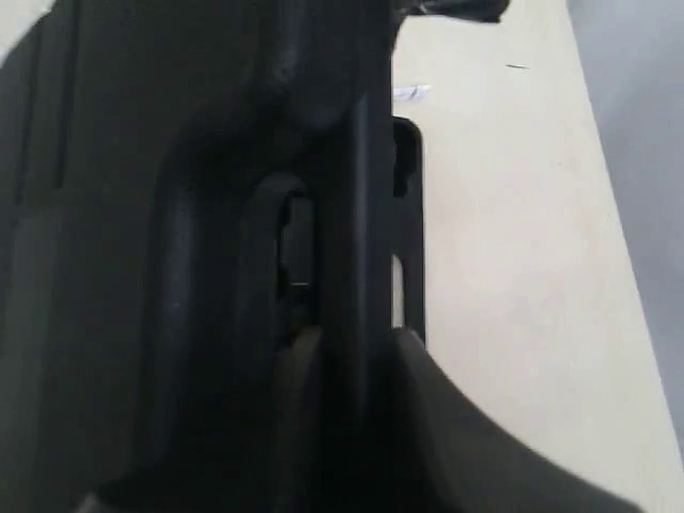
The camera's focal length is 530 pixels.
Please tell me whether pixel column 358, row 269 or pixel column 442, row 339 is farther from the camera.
pixel column 442, row 339

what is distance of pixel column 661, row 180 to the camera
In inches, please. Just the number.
28.3

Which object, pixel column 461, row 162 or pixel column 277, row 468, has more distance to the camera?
pixel column 461, row 162

